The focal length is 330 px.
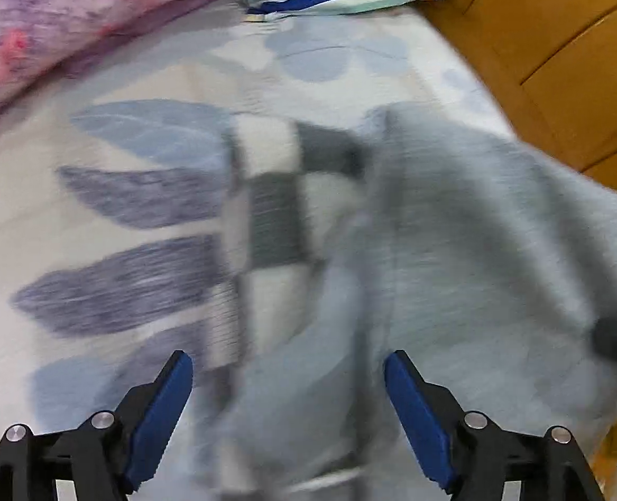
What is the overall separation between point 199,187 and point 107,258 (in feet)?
0.326

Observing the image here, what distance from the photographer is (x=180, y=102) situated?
285mm

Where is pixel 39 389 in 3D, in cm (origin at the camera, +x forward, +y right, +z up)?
(17.9, -22.0, -11.1)

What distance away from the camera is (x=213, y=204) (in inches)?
10.42

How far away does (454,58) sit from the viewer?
42.0cm

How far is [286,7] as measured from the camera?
1.201 ft

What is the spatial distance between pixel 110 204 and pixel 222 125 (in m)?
0.128

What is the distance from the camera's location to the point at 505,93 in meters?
0.452

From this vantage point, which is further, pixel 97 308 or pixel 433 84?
pixel 433 84

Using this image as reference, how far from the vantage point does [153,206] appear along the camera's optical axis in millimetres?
251

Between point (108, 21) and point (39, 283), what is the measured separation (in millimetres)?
268

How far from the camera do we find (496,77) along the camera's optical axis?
0.457 meters

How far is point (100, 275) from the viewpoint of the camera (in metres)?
0.223

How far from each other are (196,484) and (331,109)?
1.224ft

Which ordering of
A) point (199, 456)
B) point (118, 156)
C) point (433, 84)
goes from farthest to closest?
point (433, 84)
point (118, 156)
point (199, 456)

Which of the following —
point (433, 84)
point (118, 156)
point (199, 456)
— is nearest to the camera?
point (199, 456)

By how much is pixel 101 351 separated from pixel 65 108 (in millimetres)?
259

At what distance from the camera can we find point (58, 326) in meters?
0.200

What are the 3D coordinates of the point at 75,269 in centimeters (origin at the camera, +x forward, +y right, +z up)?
(21.8, -19.2, -1.3)

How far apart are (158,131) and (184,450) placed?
0.921ft

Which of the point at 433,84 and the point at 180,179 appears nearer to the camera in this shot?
the point at 180,179

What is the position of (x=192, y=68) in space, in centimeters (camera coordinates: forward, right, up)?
(30.0, -12.3, 20.3)
